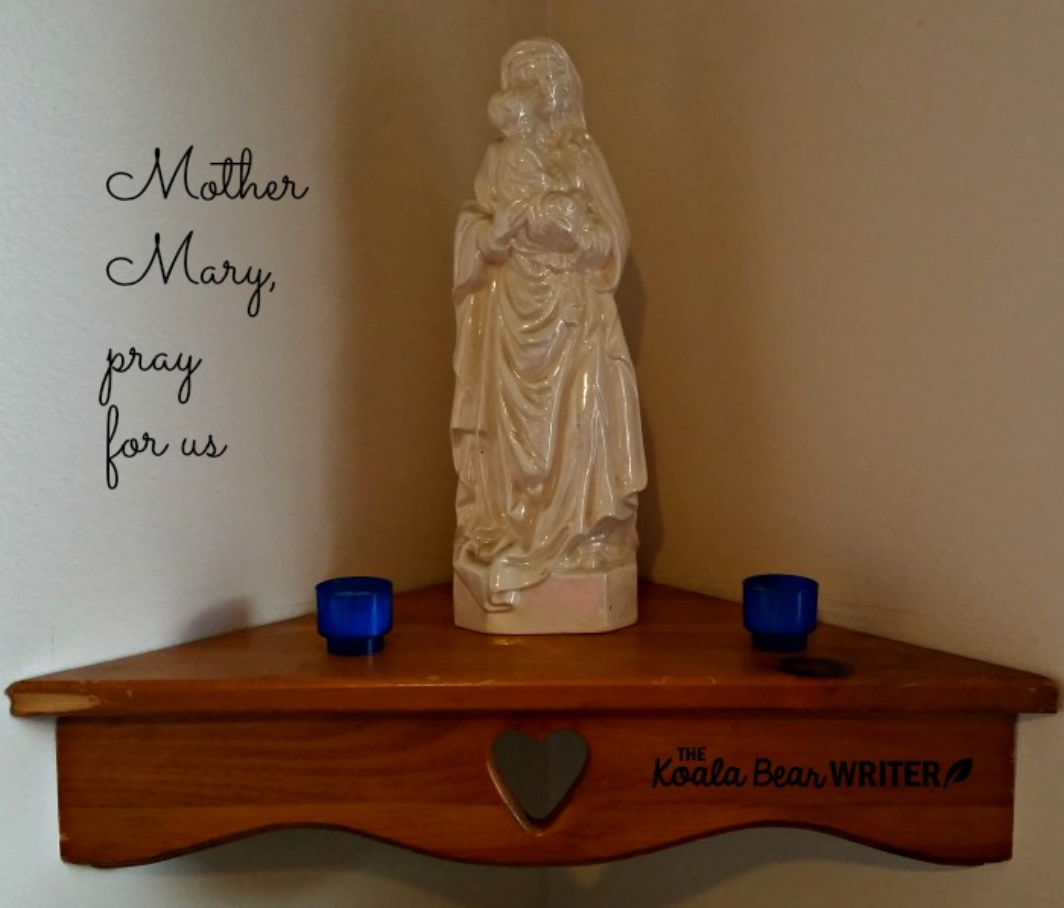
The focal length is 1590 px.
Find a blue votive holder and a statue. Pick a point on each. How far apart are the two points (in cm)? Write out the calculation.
Blue votive holder: at (354, 613), depth ≈ 91.6 cm
Statue: at (543, 371), depth ≈ 98.6 cm
Difference in the image plane ≈ 17.9 cm
Depth difference = 98.6 - 91.6 = 7.0 cm
Total distance = √(difference in the image plane² + depth difference²) = √(17.9² + 7.0²) = 19.2 cm
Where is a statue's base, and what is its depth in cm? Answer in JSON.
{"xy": [552, 604], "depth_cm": 97.9}
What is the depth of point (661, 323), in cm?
112.4
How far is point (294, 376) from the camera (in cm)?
102.6
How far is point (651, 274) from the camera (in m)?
1.128
